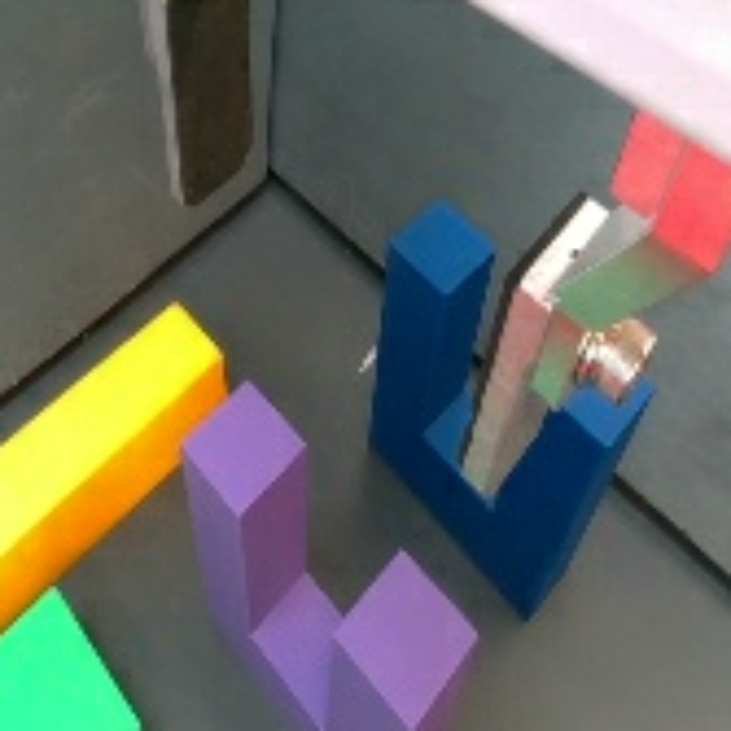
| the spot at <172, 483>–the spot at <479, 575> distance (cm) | 14.9 |
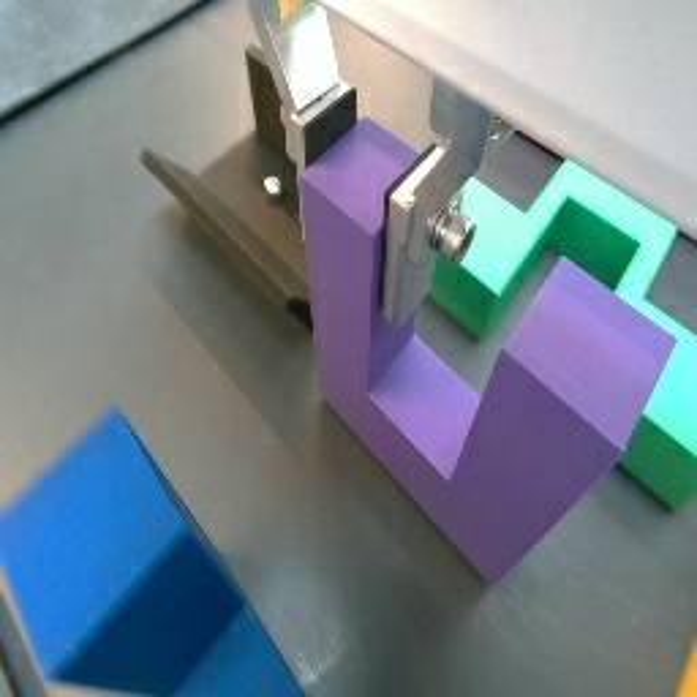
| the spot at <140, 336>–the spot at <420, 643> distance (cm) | 18.0 |
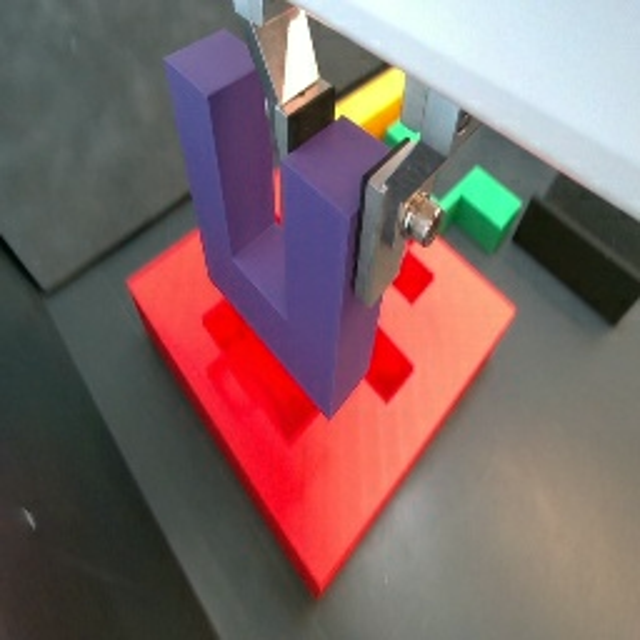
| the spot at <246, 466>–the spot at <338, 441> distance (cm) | 6.3 |
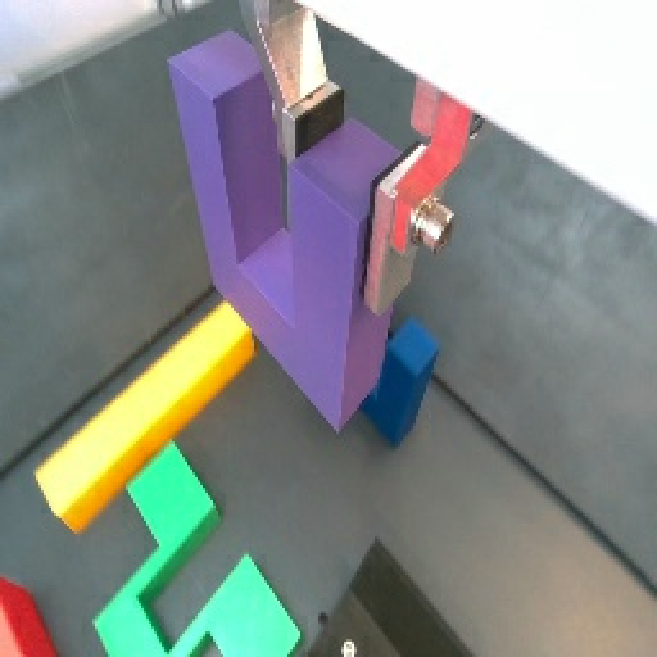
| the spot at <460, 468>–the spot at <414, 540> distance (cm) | 7.0 |
